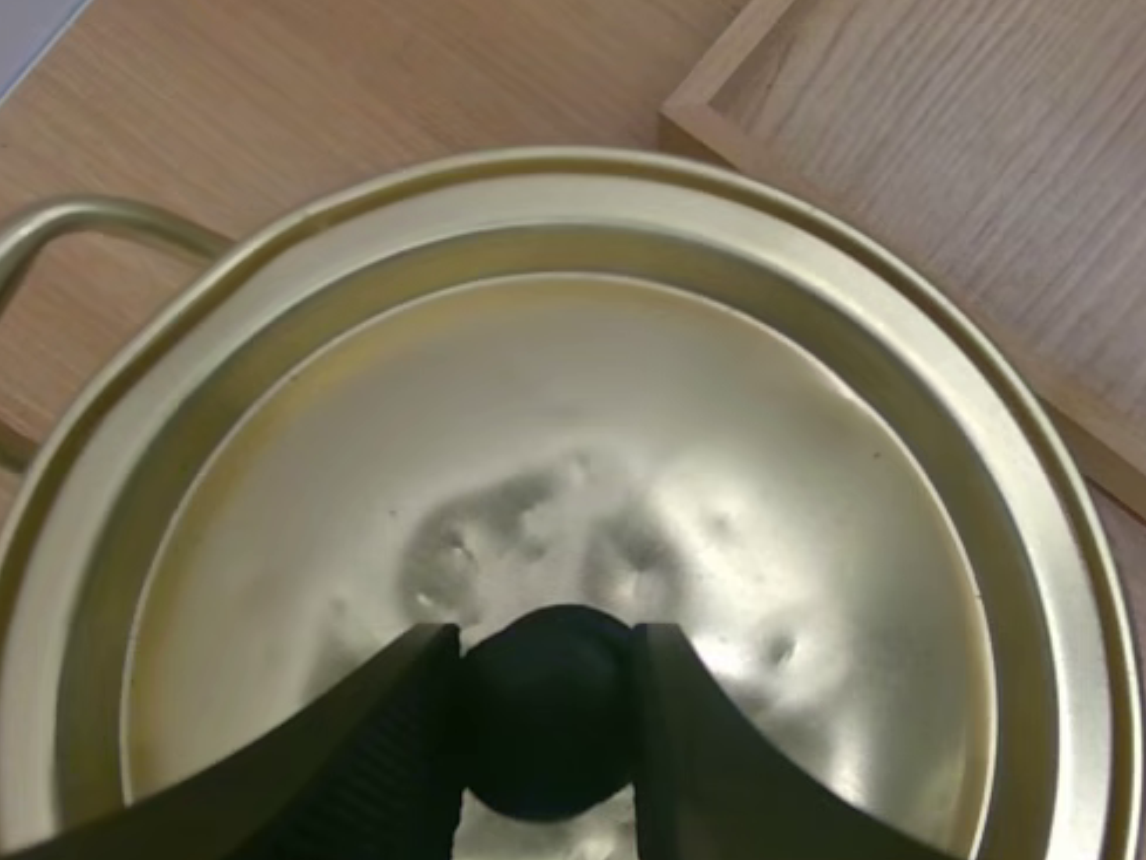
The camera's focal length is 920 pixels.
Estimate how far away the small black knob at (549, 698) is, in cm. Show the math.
Actual size ≈ 2.7 cm
Edges: (549, 608), (549, 821)
Size in pixels = 821 − 608 = 213 px
Depth = focal length × actual size / size in pixels = 920 × 2.7 / 213 = 11.7 cm
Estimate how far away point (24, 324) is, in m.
0.232
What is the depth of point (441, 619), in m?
0.143
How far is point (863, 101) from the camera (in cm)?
22.4
